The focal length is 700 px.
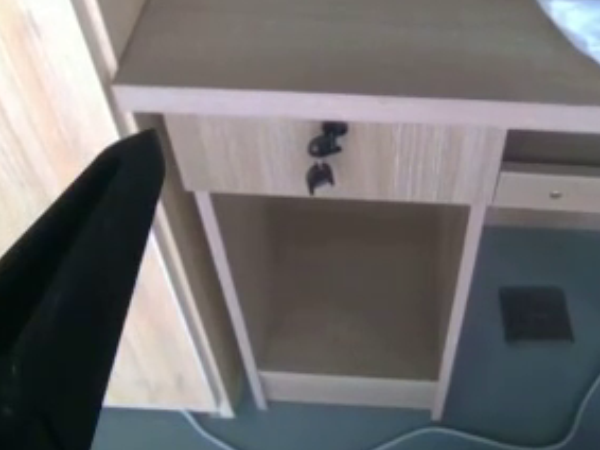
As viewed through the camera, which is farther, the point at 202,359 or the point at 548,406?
the point at 548,406

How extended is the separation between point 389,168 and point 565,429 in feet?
2.04

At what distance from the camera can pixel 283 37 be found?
563mm

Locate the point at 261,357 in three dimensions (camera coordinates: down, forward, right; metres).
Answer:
(0.181, 0.980, -0.050)

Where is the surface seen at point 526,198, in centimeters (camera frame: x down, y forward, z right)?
(-2.3, 60.8, 20.3)

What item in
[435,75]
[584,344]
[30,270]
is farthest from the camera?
[584,344]

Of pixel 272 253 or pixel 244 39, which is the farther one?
pixel 272 253

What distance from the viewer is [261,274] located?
92.8 centimetres

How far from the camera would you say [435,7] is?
578 millimetres

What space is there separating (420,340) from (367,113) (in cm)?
53.6

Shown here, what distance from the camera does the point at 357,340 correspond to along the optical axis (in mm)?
993

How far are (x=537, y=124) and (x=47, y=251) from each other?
0.47 metres

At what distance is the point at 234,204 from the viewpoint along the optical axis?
0.76 meters

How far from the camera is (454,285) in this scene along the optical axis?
0.78 metres

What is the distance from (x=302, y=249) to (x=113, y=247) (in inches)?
37.97

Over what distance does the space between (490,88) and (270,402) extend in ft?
2.24

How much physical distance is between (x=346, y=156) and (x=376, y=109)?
0.07m

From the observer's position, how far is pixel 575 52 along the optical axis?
536 millimetres

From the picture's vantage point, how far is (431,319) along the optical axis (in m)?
1.00

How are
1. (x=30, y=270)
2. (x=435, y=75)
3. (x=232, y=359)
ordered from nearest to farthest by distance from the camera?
(x=30, y=270) < (x=435, y=75) < (x=232, y=359)

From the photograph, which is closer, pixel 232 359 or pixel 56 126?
pixel 56 126

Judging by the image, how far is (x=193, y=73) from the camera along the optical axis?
541mm

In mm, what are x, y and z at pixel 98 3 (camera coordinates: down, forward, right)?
(-159, 503, -144)
